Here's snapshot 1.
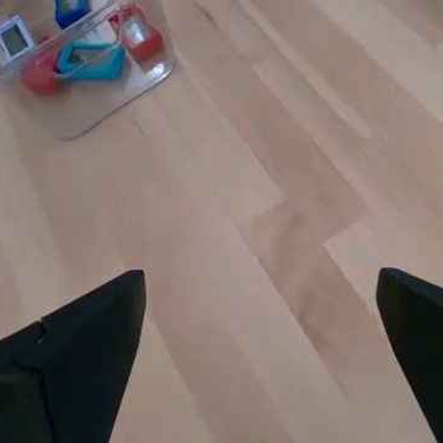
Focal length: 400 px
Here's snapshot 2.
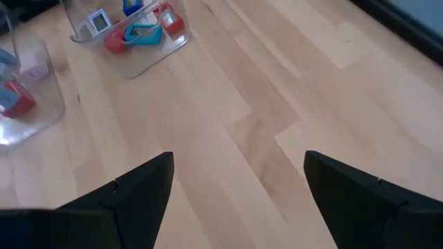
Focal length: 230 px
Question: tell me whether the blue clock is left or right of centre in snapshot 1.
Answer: left

